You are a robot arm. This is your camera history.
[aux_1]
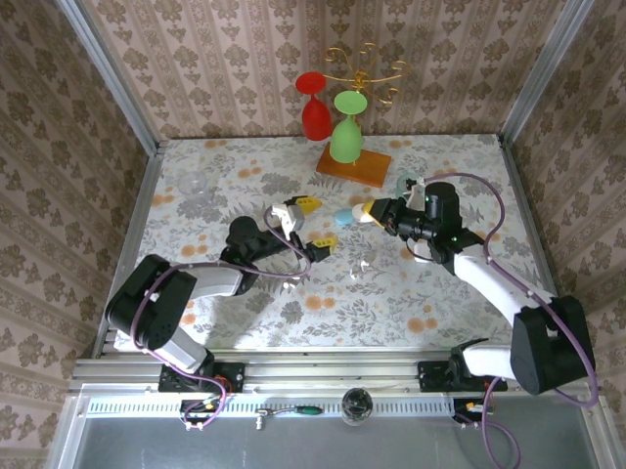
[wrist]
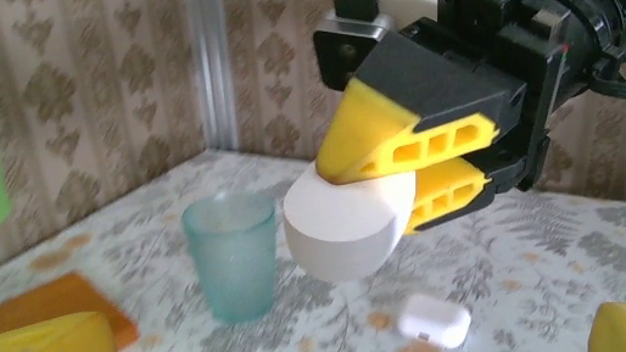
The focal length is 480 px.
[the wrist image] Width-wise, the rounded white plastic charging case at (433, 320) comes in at 0.036 m.
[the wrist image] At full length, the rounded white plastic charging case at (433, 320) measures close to 0.056 m.
